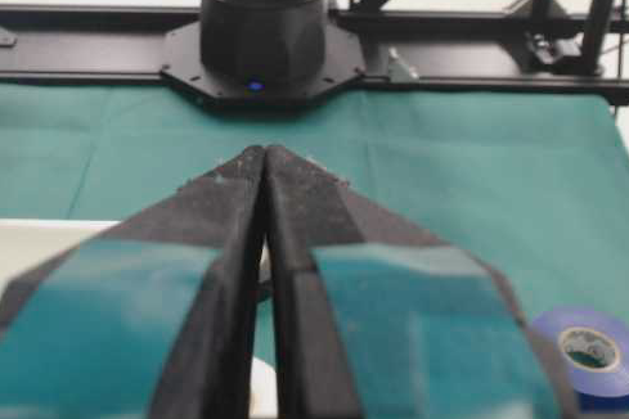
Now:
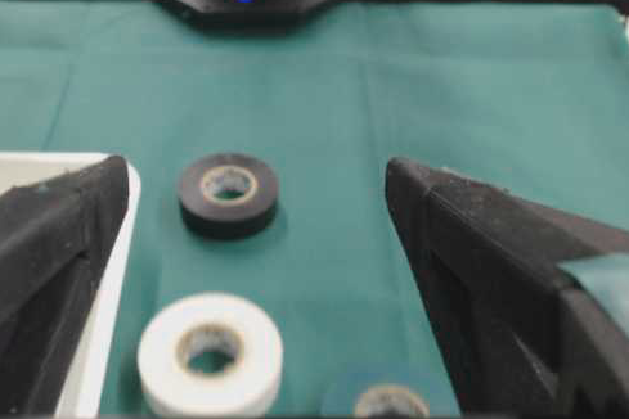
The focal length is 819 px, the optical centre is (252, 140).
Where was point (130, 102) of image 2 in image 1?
[147, 179]
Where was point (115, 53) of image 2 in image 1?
[133, 135]
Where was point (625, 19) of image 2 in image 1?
[615, 110]
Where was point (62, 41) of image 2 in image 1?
[84, 124]
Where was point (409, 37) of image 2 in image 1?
[410, 123]
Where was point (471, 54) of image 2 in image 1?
[469, 139]
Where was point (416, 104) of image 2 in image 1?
[417, 184]
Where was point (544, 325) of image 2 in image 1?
on the gripper
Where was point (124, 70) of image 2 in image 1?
[142, 150]
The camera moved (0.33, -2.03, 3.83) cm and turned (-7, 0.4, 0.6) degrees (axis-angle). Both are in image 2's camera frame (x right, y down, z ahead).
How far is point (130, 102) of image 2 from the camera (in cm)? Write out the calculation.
Same point in image 1: (147, 179)
Lens distortion: small
Corrected for the turn = (147, 179) rotated by (7, -0.4, -0.6) degrees = (141, 80)
Shift in y = 80 − 102 = -22 px
Pixels from centre = 80 − 140 = -60 px
Depth = (focal length × move down − pixels from centre × move ahead) / shift = (819 × (-2.03) − (-60) × 3.83) / (-22) = (-1662.57 − (-229.8)) / (-22) = -1432.77 / (-22) = 65.1 cm
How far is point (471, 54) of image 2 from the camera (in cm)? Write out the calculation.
Same point in image 1: (469, 139)
Lens distortion: small
Corrected for the turn = (469, 139) rotated by (7, -0.4, -0.6) degrees = (464, 36)
Shift in y = 36 − 54 = -18 px
Pixels from centre = 36 − 140 = -104 px
Depth = (focal length × move down − pixels from centre × move ahead) / shift = (819 × (-2.03) − (-104) × 3.83) / (-18) = (-1662.57 − (-398.32)) / (-18) = -1264.25 / (-18) = 70.2 cm
